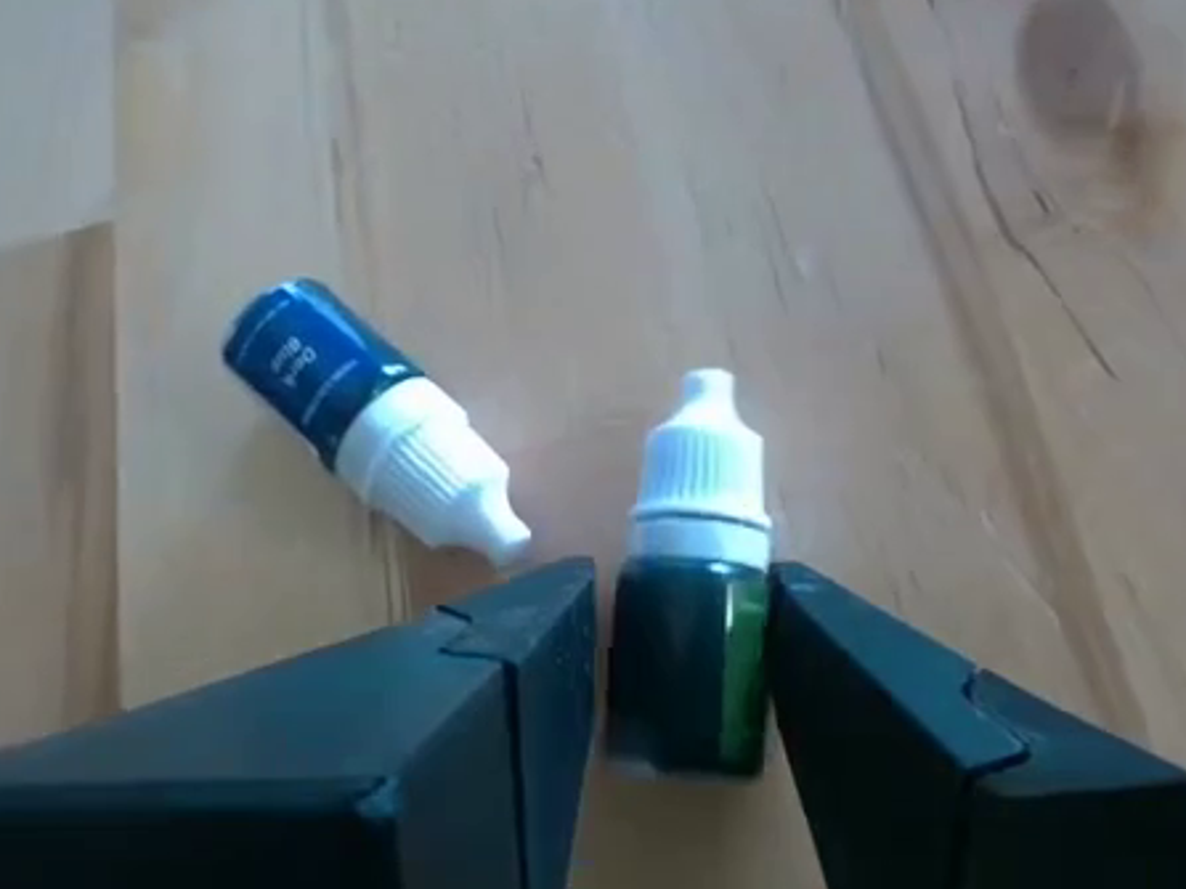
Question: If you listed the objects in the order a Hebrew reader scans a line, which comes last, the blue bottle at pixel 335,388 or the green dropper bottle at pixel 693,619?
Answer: the blue bottle

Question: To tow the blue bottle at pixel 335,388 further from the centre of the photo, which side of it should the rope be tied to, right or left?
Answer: left

